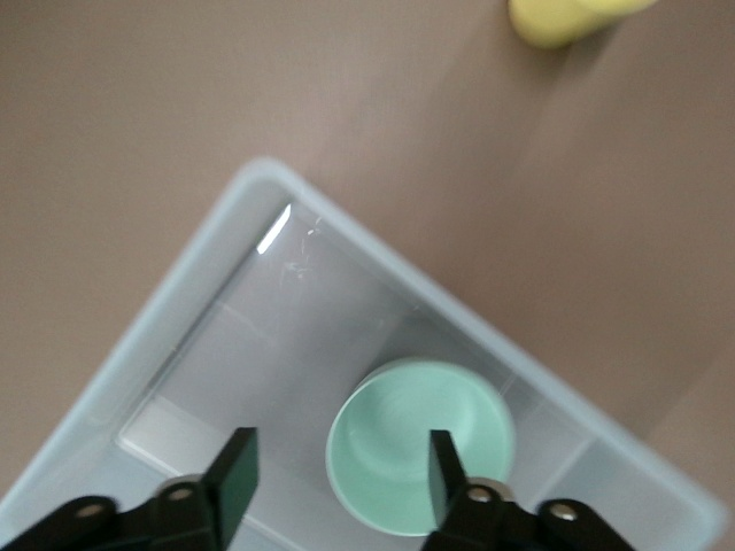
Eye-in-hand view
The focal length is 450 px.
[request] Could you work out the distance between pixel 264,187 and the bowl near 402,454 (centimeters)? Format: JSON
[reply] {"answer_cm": 22.3}
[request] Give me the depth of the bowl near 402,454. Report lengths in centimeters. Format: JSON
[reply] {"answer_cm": 34.3}
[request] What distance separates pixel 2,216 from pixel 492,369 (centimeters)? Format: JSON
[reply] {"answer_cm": 35.9}
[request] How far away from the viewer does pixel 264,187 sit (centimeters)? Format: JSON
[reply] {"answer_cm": 30.1}
